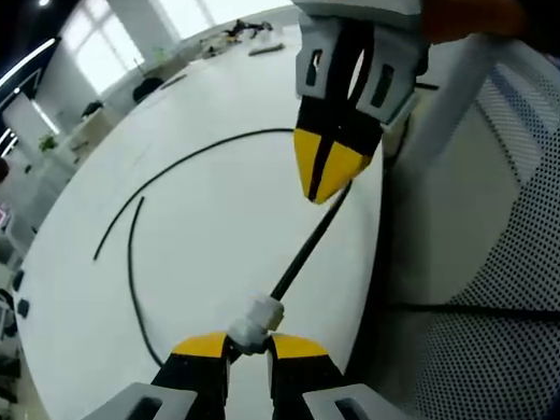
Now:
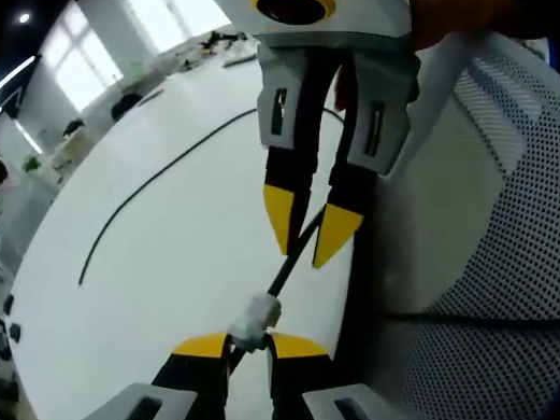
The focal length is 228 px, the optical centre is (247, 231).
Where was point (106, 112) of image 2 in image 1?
[127, 95]
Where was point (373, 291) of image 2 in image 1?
[393, 287]
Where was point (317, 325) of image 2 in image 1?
[334, 317]
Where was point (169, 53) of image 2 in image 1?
[192, 40]
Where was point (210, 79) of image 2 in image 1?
[235, 66]
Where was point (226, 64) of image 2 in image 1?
[251, 52]
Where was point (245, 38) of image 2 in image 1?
[271, 28]
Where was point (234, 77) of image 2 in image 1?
[260, 65]
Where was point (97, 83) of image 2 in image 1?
[118, 66]
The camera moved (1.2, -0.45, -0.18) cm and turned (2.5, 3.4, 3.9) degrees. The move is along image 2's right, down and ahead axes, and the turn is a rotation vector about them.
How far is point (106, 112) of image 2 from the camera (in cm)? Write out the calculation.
Same point in image 1: (127, 95)
Lens distortion: too large to triangulate
Estimated depth: about 130.7 cm
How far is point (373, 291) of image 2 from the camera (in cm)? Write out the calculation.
Same point in image 1: (393, 287)
Lens distortion: too large to triangulate
Estimated depth: about 19.1 cm
